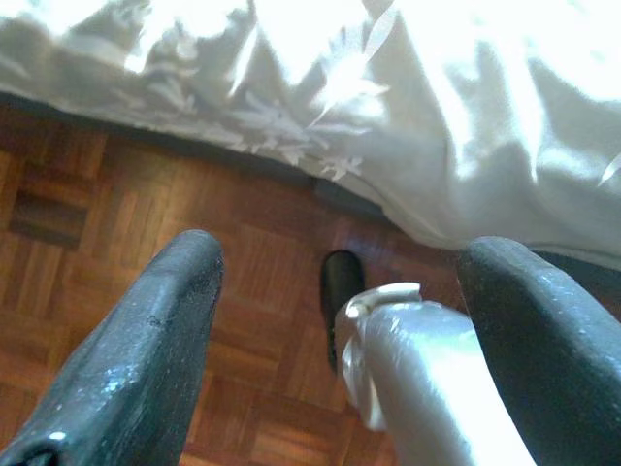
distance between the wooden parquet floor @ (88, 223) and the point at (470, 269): 72.6 cm
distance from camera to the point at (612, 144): 21.8 cm
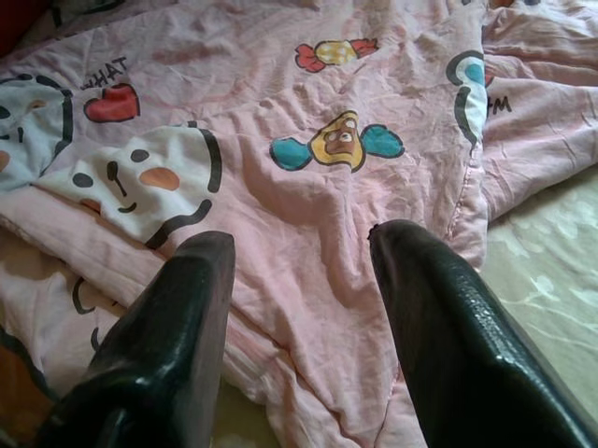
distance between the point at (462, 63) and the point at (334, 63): 16.3 cm
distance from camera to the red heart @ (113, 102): 45.9 cm
